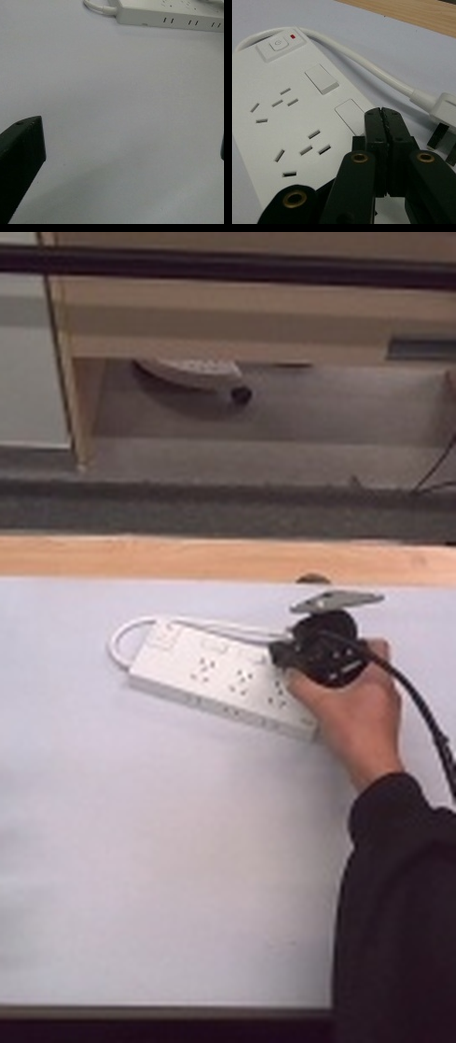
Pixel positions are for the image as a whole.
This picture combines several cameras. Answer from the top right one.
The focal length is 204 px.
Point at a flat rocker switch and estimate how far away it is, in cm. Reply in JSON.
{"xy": [351, 114], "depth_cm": 13.0}
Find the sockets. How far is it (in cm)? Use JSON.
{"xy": [302, 150], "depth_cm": 11.9}
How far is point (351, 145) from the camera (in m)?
0.12
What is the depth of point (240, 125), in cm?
13.3
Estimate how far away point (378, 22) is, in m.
0.23
